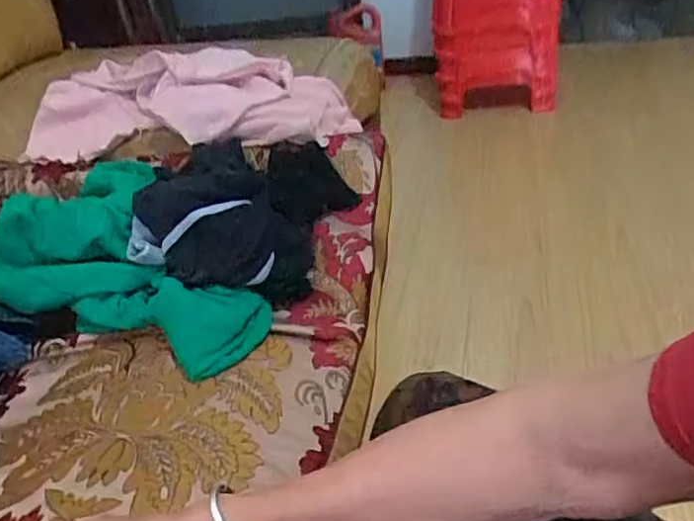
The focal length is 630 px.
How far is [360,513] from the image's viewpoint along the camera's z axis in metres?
0.358

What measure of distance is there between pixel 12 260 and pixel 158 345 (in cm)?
19.6

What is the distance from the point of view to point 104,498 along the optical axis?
464 millimetres

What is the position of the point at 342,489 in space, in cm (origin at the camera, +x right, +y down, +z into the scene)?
(-0.3, 13.1, 35.9)

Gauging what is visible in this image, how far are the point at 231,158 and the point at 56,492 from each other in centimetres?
38.0

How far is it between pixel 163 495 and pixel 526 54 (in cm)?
236.6

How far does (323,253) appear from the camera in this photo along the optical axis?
0.674 m

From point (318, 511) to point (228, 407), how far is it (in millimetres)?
199

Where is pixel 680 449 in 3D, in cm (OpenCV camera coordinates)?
(15.3, 8.6, 29.0)

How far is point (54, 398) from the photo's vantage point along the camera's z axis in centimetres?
57.2

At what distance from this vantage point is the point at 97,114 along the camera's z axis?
85.5cm

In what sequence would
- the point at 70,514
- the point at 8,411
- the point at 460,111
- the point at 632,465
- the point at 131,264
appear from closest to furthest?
the point at 632,465 < the point at 70,514 < the point at 8,411 < the point at 131,264 < the point at 460,111

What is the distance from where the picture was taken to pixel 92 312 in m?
0.629

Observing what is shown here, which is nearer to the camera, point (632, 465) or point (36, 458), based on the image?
point (632, 465)

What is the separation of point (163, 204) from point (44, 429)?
0.777 feet

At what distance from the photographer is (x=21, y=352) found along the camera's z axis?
0.644 meters

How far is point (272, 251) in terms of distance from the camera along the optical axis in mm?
630

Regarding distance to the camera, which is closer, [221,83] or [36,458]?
[36,458]

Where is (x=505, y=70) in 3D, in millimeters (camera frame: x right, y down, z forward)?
(687, -820, 2758)

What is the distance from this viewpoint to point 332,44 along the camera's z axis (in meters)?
1.154

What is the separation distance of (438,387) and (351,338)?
0.503 feet

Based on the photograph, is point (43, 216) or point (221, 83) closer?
point (43, 216)

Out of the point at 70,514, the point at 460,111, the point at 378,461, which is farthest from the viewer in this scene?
the point at 460,111
